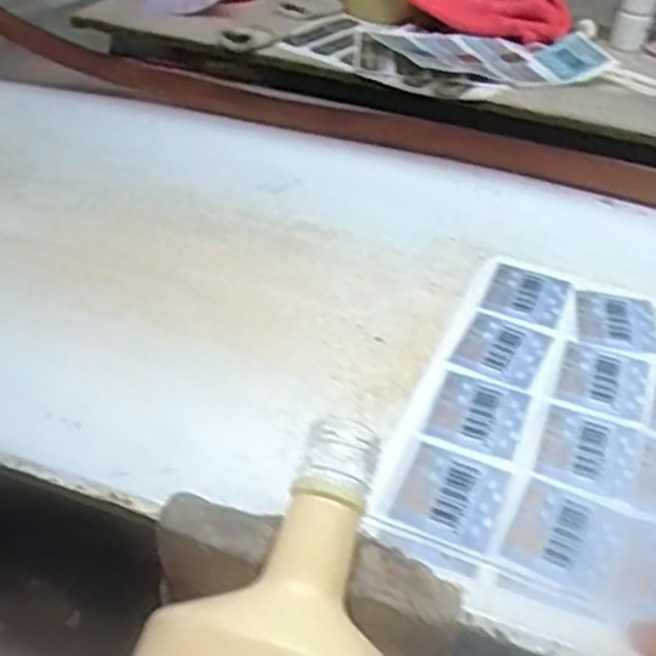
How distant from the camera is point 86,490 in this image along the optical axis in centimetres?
37.5

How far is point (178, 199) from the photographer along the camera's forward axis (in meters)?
0.555

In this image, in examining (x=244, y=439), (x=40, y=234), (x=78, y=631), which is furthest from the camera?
(x=40, y=234)

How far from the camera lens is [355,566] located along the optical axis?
31.8 cm

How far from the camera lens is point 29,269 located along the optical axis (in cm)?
49.0

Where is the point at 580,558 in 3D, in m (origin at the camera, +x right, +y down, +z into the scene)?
(0.106, 0.096, 0.361)

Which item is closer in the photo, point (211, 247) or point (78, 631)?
point (78, 631)

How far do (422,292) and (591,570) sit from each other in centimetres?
19.1

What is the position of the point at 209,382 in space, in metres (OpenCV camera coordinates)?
(-0.060, 0.028, 0.428)

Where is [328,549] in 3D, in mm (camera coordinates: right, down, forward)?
(0, 81, 313)

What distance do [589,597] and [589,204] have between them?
1.033 ft

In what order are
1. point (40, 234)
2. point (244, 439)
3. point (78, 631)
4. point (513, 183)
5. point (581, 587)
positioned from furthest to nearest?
point (513, 183), point (40, 234), point (78, 631), point (244, 439), point (581, 587)

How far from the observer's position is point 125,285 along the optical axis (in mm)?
488

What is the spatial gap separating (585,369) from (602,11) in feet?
1.578

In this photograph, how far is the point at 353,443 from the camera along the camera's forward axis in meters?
0.339

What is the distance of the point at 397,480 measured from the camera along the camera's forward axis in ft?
1.265

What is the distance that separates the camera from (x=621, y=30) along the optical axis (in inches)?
30.52

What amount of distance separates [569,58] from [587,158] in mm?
133

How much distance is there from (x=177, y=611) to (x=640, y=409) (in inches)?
9.84

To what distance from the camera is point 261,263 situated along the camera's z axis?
1.671 feet

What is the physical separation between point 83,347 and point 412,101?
33.1 cm

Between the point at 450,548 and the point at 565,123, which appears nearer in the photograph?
the point at 450,548

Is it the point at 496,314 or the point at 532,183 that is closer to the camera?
the point at 496,314
